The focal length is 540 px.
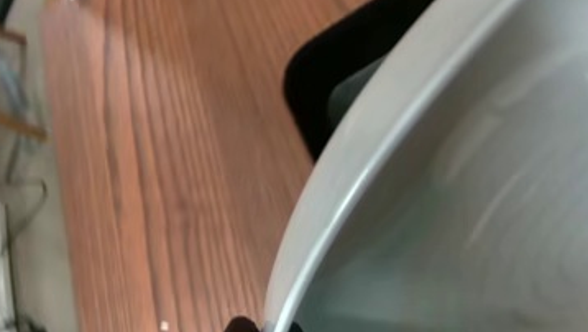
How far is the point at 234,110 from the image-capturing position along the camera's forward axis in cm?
35.6

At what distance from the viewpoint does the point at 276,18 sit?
360 mm

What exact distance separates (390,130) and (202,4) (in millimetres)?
350

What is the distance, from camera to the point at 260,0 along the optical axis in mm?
371

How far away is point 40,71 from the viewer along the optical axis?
1.85 m

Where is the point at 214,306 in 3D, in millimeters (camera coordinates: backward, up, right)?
(-326, -86, -49)

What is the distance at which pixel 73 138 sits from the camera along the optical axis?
0.42m

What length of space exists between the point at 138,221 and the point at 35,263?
4.926ft

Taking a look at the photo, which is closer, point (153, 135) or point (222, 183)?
point (222, 183)

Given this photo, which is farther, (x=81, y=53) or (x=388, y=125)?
(x=81, y=53)

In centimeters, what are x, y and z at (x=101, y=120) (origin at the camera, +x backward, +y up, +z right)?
(-41.1, 3.5, -15.2)

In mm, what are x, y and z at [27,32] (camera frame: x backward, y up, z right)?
(-1942, 504, -1008)

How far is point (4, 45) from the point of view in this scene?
78.32 inches

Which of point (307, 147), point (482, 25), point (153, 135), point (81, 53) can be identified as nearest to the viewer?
point (482, 25)

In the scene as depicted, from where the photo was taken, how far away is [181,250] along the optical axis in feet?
1.14

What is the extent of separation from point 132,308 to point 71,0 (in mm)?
286

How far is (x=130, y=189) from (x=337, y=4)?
7.59 inches

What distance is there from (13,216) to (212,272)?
168.9 centimetres

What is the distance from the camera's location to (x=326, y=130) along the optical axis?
1.040ft

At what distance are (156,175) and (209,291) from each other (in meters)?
0.09

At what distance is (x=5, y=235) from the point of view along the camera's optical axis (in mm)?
1732

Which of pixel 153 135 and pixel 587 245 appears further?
pixel 153 135

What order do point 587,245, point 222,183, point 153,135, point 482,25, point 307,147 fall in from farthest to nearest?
point 153,135
point 222,183
point 307,147
point 587,245
point 482,25
